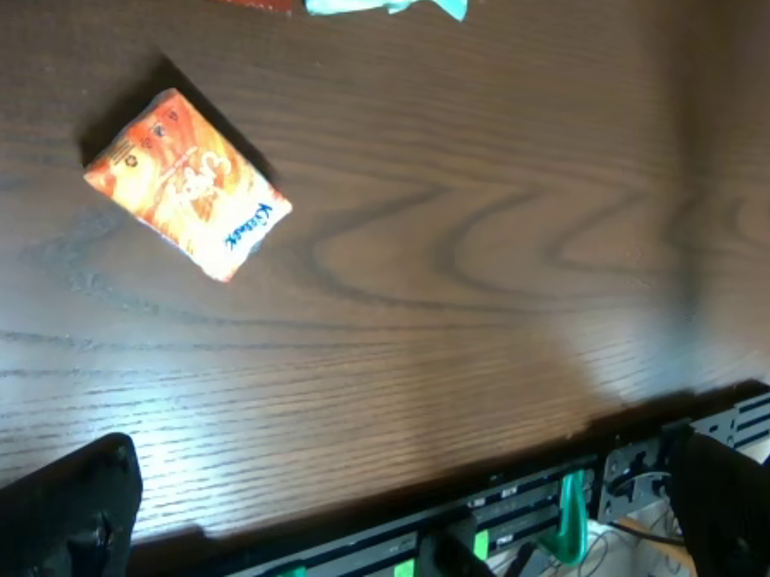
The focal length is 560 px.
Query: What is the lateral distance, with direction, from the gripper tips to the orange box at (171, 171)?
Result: Just about 9.7 cm to the left.
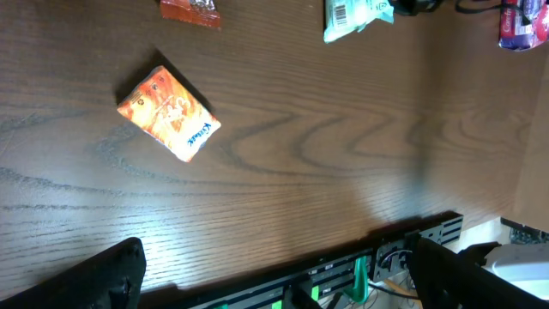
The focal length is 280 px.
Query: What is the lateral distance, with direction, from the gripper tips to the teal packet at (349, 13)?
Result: Just about 8.8 cm to the right.
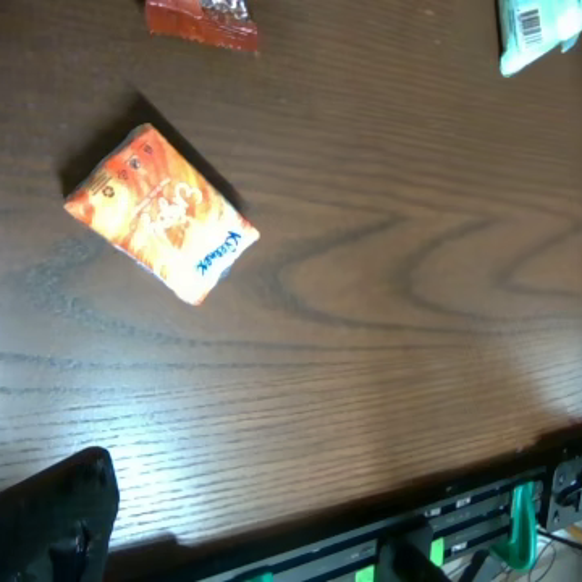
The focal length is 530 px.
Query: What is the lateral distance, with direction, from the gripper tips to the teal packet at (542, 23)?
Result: Just about 12.6 cm to the right.
